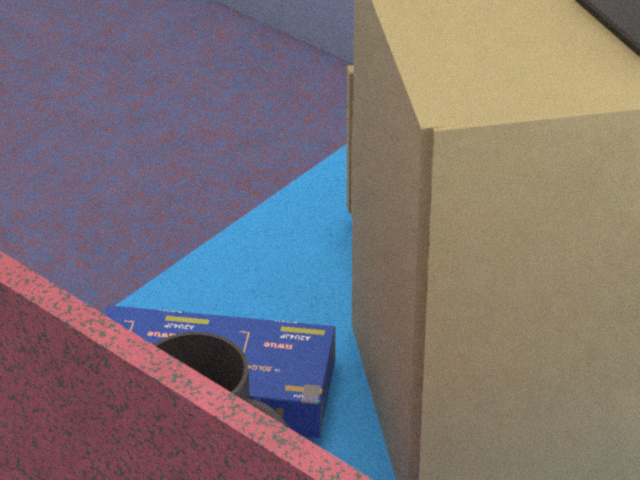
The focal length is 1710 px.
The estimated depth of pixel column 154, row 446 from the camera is 103.0 cm.
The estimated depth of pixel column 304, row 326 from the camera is 135.1 cm.
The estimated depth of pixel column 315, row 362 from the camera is 131.9 cm.
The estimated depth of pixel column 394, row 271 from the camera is 117.8 cm.
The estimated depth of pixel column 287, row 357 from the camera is 132.3 cm.
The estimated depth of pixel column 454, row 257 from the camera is 109.3 cm.
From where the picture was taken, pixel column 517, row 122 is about 103.5 cm away.
